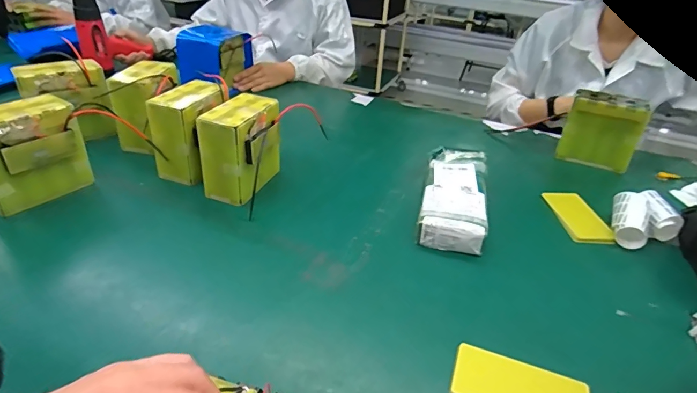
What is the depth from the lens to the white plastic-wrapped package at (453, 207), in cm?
75.3
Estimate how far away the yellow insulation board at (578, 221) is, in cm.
75.6
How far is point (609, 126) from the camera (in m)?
0.90
